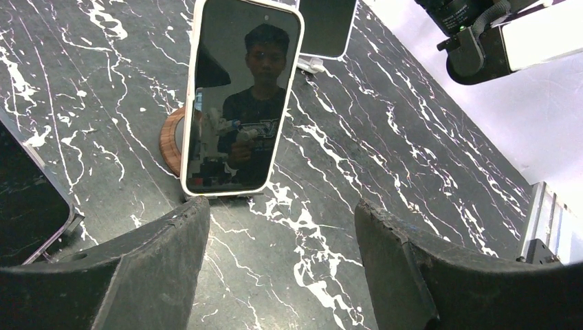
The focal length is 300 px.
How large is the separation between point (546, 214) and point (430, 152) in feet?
0.98

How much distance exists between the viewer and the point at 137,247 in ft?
0.27

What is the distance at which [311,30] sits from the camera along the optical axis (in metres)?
0.37

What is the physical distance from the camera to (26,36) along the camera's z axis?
0.26 m

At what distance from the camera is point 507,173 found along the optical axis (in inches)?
22.04

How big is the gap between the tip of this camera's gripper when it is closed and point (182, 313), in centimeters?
6.5

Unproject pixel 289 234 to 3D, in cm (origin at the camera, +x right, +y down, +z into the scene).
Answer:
(0.3, 6.3, 28.0)

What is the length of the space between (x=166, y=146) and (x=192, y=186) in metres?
0.05

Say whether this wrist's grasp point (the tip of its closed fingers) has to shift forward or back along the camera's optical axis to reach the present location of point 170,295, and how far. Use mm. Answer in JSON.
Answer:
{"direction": "back", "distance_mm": 51}

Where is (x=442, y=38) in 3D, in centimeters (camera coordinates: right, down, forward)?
(32.2, -26.6, 60.7)

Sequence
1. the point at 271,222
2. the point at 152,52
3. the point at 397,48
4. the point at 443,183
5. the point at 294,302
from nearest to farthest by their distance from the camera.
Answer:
the point at 294,302 → the point at 271,222 → the point at 152,52 → the point at 443,183 → the point at 397,48

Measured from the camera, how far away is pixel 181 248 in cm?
10.8

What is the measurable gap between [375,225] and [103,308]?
92 mm

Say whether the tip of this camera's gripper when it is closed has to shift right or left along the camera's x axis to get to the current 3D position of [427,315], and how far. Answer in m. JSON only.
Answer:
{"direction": "right", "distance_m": 0.038}

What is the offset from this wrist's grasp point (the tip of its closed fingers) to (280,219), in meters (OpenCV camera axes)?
(-0.003, 0.032, 0.134)

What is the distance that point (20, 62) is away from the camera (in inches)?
9.55

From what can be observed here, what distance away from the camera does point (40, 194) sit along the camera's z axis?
0.16 metres

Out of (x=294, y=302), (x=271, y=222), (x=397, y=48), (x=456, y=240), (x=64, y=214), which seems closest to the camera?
(x=64, y=214)

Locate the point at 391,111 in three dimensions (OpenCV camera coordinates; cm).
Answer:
(16.8, -9.0, 47.4)

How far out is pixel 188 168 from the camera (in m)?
0.23

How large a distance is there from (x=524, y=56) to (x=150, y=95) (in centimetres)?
40.1

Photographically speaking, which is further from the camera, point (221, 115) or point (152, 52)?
point (152, 52)

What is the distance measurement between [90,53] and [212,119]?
16.2 cm

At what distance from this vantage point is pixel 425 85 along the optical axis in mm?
584

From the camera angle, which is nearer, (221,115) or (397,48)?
(221,115)

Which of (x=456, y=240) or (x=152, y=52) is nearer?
(x=152, y=52)

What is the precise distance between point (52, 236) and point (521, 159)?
75.4 cm
